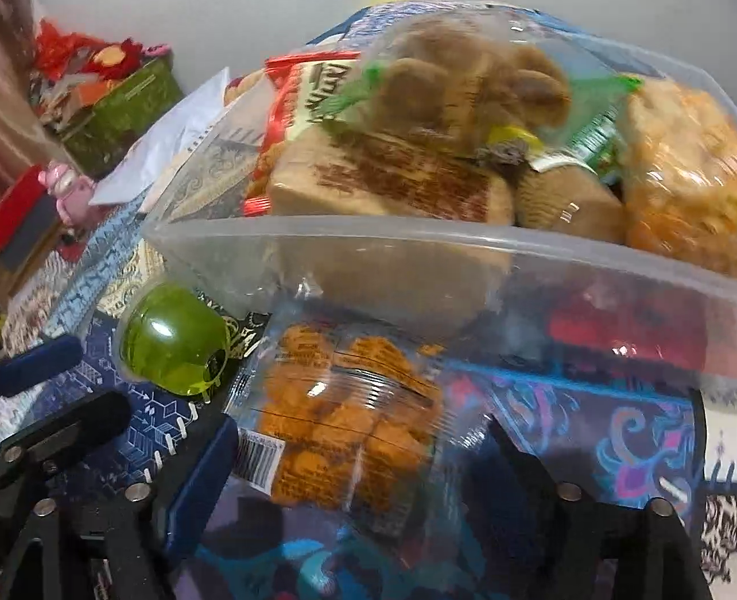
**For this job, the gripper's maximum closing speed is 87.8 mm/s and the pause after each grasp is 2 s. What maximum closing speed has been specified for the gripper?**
The specified maximum closing speed is 87.8 mm/s.

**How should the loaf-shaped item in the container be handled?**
Grip it gently to avoid crushing.

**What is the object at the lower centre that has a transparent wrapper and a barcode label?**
It is a clear packet of orange-brown snack pieces.

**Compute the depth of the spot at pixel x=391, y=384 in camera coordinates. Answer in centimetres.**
10.4 centimetres

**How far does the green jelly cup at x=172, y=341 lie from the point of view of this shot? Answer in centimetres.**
12.7 centimetres

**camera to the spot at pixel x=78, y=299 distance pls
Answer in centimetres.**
25.5 centimetres

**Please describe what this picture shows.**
The picture shows a robotic gripper above a patterned cloth, with packaged food in a clear plastic container and further items lying in front of it.

